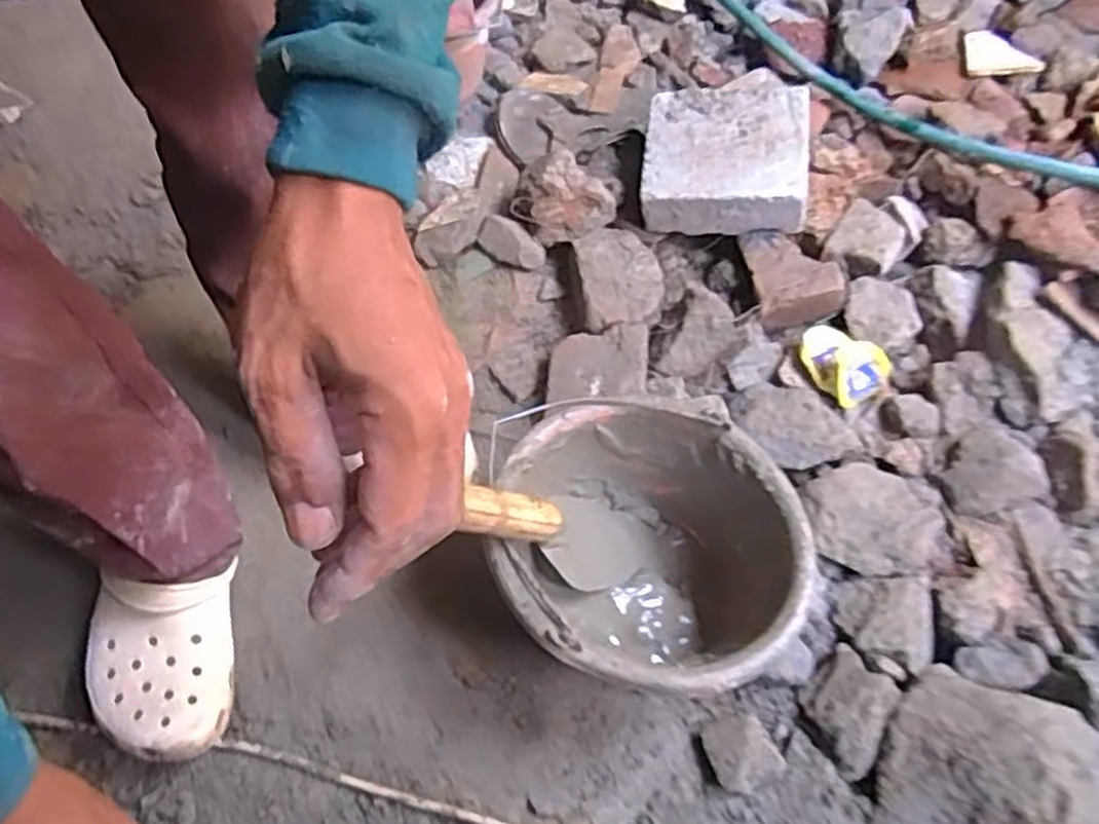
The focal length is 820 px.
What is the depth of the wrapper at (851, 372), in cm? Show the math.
Opposite edges: (805, 330), (879, 392)
Physical span ≈ 10.5 cm
Apparent span = √((879 − 805)² + (392 − 330)²) = 97 px
Depth = focal length × physical span / apparent span = 820 × 10.5 / 97 = 88.8 cm
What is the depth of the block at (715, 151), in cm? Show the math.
Opposite edges: (643, 154), (809, 153)
Physical span ≈ 19.8 cm
Apparent span = √((809 − 643)² + (154 − 153)²) = 166 px
Depth = focal length × physical span / apparent span = 820 × 19.8 / 166 = 97.8 cm
